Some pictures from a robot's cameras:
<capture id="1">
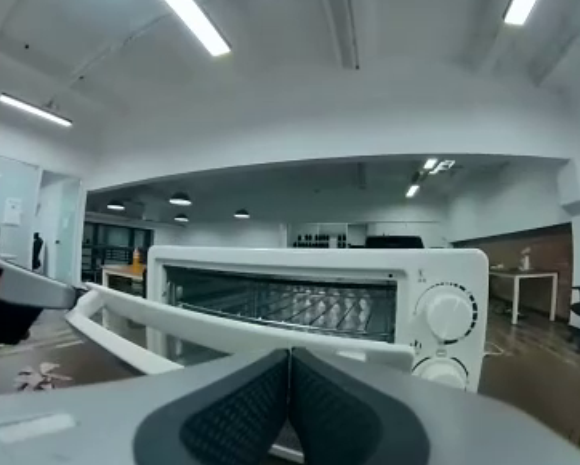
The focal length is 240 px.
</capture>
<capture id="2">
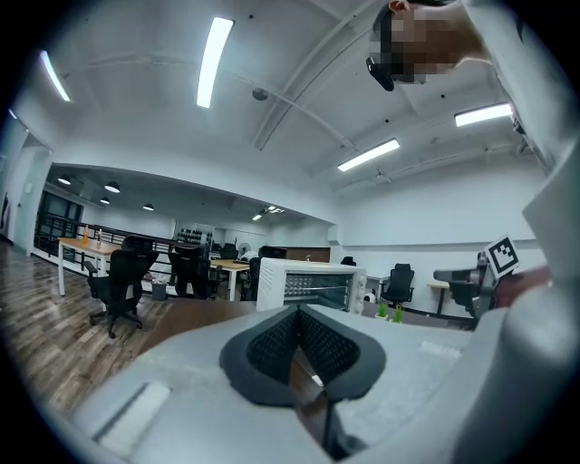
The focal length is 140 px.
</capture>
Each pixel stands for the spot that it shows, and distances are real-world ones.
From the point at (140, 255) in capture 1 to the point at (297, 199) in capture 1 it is 3.00 meters.
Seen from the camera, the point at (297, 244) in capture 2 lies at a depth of 5.22 meters.
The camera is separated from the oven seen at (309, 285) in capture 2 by 0.70 meters.
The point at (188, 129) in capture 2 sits 1.96 meters from the camera.
